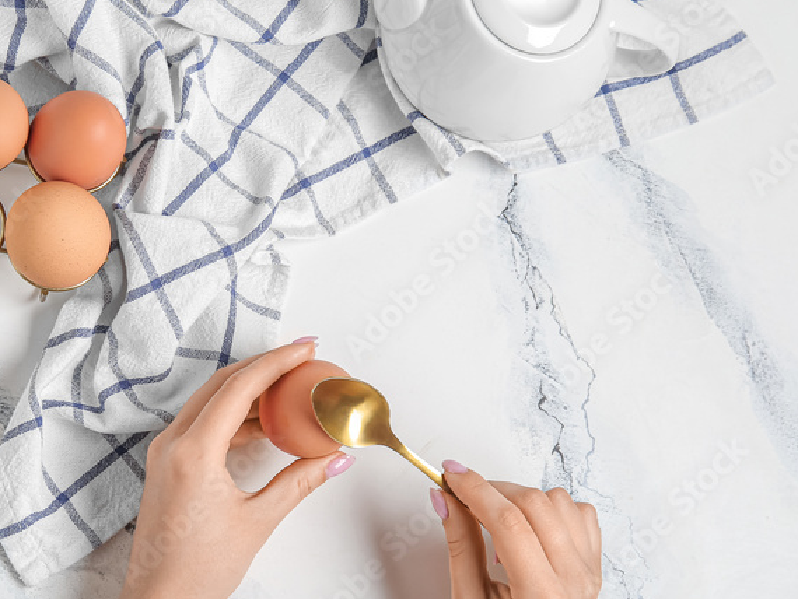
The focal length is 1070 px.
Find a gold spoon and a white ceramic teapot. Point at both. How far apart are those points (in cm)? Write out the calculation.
Gold spoon: at (361, 419), depth ≈ 44.5 cm
White ceramic teapot: at (504, 18), depth ≈ 43.7 cm
Offset in the image plane ≈ 17.4 cm
Depth offset = 44.5 − 43.7 = 0.8 cm
Total distance = √(offset in the image plane² + depth offset²) = √(17.4² + 0.8²) = 17.4 cm
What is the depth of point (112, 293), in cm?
49.1
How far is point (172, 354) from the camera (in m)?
0.479
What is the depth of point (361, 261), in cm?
51.4
